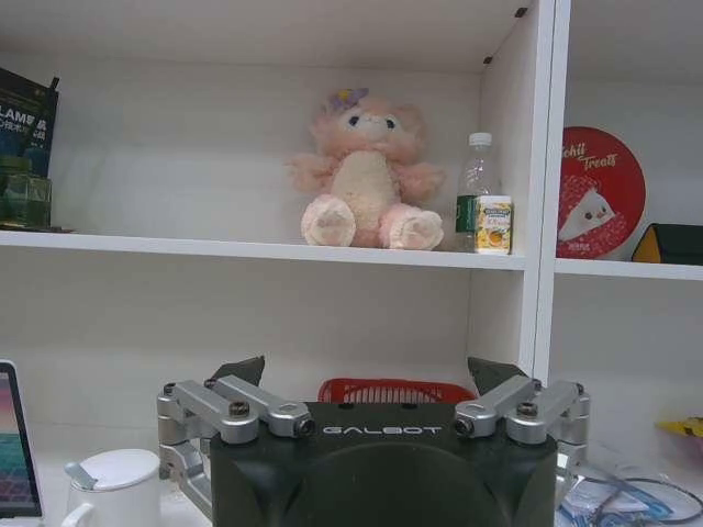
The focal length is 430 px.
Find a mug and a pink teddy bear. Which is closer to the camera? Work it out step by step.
Mug: at (115, 493), depth ≈ 42.3 cm
Pink teddy bear: at (367, 176), depth ≈ 64.0 cm
Compare the depths: 42.3 < 64.0
Closer to the camera: mug
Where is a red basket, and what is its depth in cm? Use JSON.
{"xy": [337, 390], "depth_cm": 74.2}
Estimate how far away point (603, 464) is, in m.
0.667
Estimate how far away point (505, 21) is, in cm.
58.7
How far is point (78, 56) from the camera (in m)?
0.748
